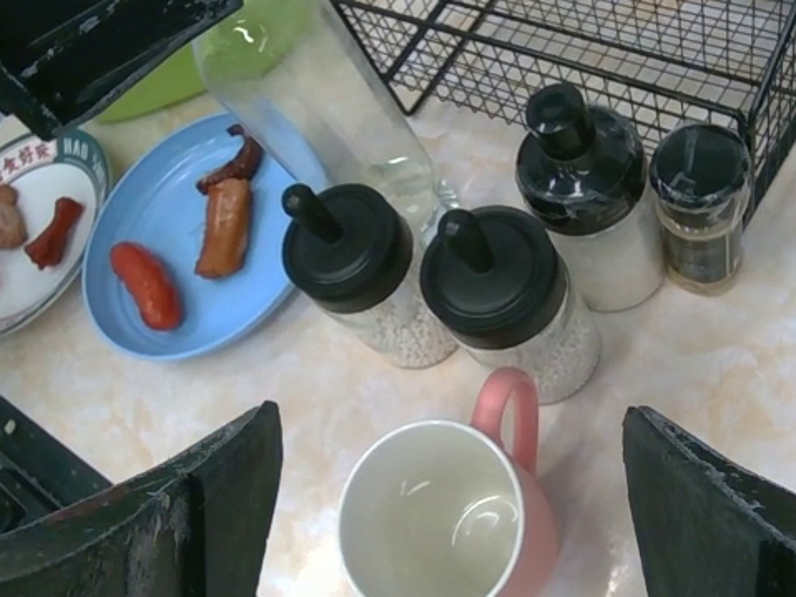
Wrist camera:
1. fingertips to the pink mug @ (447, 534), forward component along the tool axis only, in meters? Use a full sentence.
Along the gripper's pointing direction, the pink mug @ (447, 534) lies ahead of the fingertips by 0.072m.
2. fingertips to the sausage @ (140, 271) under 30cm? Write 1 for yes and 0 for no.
0
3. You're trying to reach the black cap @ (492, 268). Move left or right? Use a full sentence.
Relative to the end effector, the black cap @ (492, 268) falls on the right.
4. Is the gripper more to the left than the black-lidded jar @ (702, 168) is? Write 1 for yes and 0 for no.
1
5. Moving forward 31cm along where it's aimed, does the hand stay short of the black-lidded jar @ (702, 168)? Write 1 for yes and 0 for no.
0
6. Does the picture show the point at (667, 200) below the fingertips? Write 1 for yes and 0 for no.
0.
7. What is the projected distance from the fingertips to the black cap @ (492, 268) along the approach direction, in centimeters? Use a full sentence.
The gripper's remaining advance to be level with the black cap @ (492, 268) is 13.6cm.
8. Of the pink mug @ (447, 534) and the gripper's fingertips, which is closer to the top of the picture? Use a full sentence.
The gripper's fingertips are nearer the top of the picture than the pink mug @ (447, 534).
